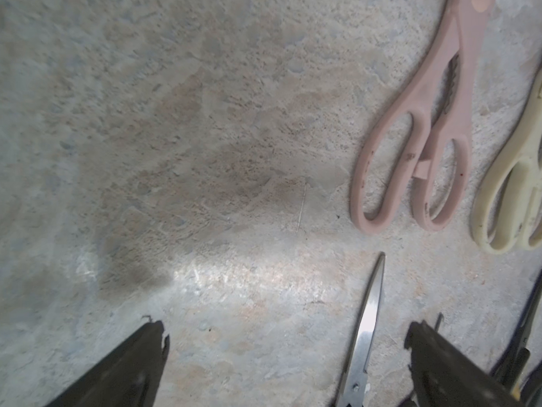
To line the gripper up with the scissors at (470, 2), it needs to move 88 millimeters right.
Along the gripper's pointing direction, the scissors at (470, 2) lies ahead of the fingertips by 87 millimeters.
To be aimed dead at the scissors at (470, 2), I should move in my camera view up.
